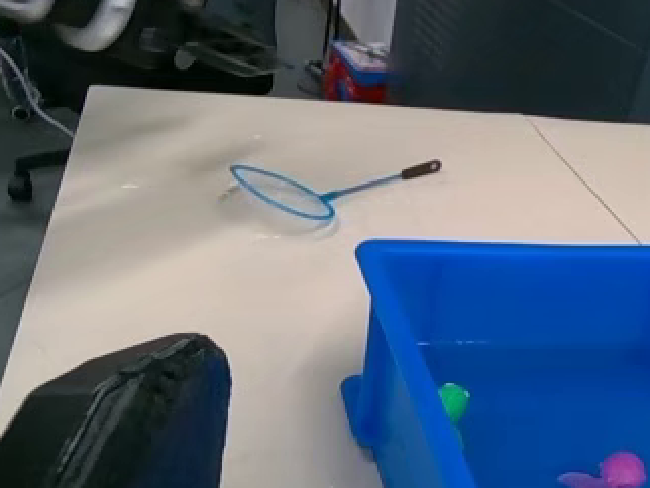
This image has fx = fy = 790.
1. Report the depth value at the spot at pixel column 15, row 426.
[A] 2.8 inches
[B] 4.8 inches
[A] 2.8 inches
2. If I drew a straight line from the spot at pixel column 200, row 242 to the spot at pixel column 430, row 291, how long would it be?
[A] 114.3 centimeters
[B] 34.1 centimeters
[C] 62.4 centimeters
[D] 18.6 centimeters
[D] 18.6 centimeters
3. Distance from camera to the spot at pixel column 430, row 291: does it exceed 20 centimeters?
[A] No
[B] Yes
[B] Yes
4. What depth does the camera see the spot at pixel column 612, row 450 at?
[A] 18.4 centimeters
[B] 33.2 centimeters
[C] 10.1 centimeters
[B] 33.2 centimeters
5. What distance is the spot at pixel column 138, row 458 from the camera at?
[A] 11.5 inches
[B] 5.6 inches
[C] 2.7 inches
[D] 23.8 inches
[C] 2.7 inches
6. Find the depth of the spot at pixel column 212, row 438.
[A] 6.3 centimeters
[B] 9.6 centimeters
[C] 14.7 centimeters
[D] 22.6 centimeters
[B] 9.6 centimeters
